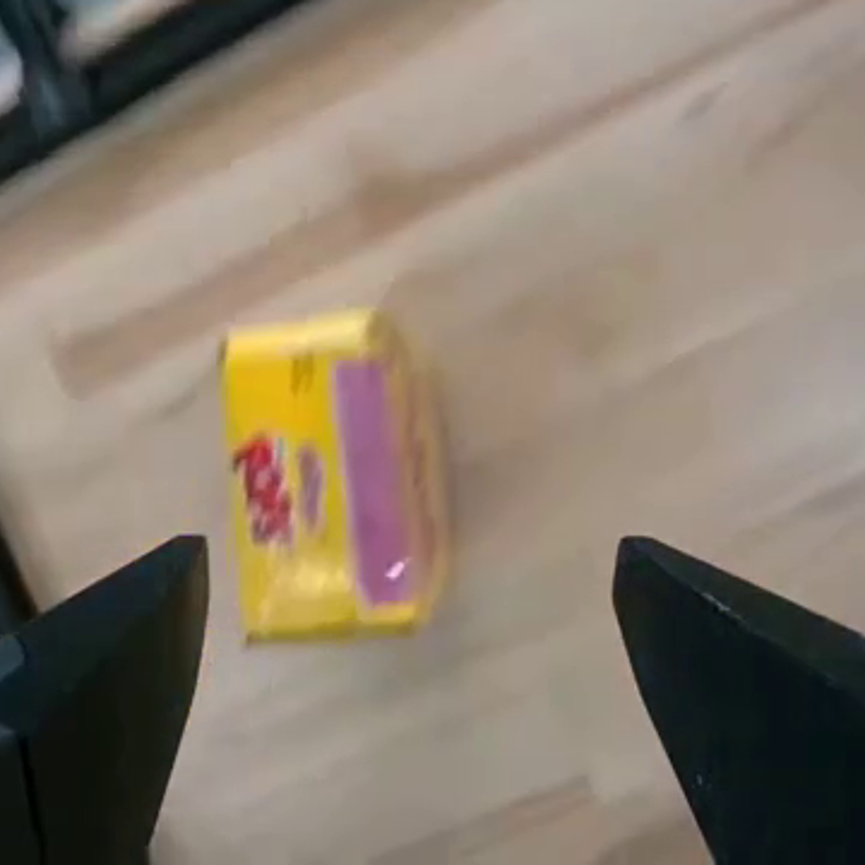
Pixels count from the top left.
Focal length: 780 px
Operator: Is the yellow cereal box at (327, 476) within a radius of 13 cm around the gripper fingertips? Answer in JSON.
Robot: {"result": true}
